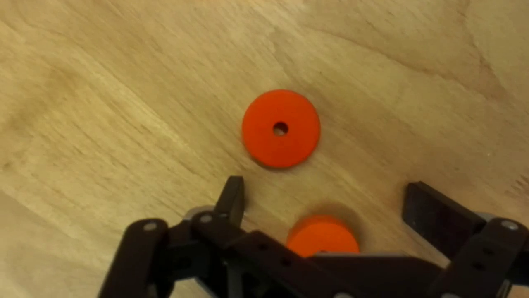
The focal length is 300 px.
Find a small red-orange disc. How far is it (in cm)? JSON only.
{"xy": [282, 112], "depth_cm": 13.9}
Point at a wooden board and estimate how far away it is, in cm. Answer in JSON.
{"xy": [134, 75], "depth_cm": 14.9}
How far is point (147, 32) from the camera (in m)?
0.146
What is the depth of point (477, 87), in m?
0.143
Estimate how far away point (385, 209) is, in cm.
15.4
